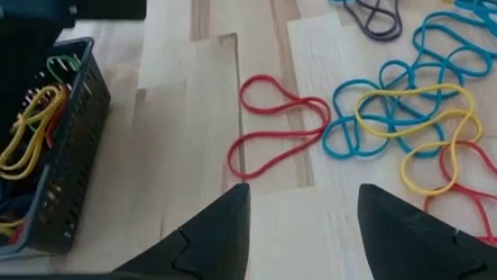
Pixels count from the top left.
(1) how much the gripper must go left-right, up-down and front-back for touching the black slotted bin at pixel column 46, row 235? A rough figure will do.
Solution: left by 14 centimetres, down by 6 centimetres and forward by 7 centimetres
